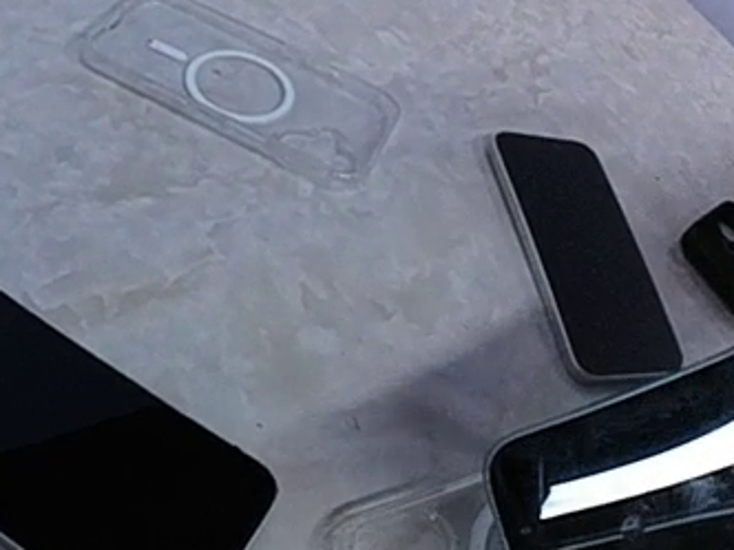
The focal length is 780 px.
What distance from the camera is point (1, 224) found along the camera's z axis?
279mm

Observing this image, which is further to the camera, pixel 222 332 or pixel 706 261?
pixel 706 261

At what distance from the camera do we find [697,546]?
20.3 cm

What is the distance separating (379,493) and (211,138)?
175 millimetres

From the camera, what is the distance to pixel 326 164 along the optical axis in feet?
1.181

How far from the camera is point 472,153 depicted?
40.7 cm

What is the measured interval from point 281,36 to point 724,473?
0.316m

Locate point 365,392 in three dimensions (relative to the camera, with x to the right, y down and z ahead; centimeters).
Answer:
(0.0, 4.5, 29.6)

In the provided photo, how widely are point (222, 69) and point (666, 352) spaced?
25.9 cm

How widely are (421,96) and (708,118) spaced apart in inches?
10.14

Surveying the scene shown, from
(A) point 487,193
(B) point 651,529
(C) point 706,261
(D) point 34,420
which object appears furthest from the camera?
(C) point 706,261

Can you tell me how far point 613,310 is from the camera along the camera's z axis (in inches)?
14.35

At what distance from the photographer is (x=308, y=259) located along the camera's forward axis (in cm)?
32.5

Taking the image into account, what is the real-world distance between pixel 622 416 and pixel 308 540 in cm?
11.1

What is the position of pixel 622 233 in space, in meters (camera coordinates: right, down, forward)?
(0.136, -0.021, 0.400)

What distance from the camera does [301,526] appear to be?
0.255 m

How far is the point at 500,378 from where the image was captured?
0.324 meters

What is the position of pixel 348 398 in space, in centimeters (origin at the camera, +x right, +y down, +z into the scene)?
(-0.7, 4.6, 29.2)

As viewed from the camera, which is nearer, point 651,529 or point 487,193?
point 651,529

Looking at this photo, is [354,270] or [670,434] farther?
[354,270]

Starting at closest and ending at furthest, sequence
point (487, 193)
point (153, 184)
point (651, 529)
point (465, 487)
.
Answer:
point (651, 529), point (465, 487), point (153, 184), point (487, 193)

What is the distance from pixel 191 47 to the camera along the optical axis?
0.380 meters

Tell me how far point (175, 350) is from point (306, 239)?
3.21 inches
